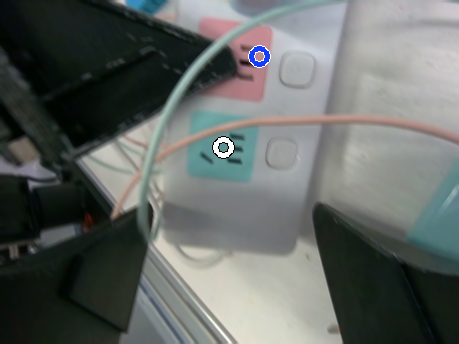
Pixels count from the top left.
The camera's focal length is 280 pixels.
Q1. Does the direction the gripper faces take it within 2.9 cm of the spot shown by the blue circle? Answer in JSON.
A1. {"estimate": false}

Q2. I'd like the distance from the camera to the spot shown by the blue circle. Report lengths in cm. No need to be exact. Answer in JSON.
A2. {"estimate_cm": 13}

